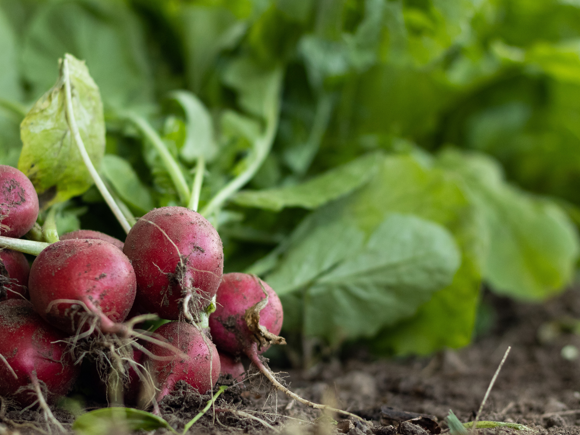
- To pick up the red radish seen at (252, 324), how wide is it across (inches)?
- 0.8in
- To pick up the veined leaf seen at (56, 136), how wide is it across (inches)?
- 1.0in
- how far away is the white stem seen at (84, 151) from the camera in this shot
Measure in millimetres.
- 198mm
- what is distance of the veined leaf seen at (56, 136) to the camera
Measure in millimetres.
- 205mm
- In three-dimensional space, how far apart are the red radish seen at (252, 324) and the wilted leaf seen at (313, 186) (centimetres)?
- 9.2cm
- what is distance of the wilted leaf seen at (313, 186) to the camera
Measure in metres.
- 0.268m
